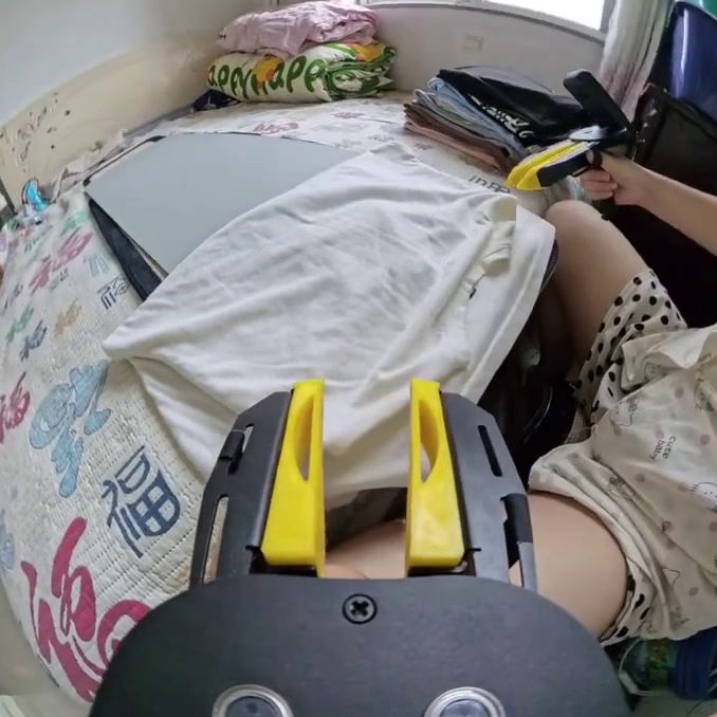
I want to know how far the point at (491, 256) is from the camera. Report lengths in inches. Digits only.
17.7

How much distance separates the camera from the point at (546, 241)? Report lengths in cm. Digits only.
48.9

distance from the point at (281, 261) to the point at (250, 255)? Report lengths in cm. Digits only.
6.5

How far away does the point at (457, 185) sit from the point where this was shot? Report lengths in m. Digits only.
0.560

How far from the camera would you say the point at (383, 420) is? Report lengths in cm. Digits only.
29.9

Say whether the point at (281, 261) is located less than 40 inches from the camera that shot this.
Yes.

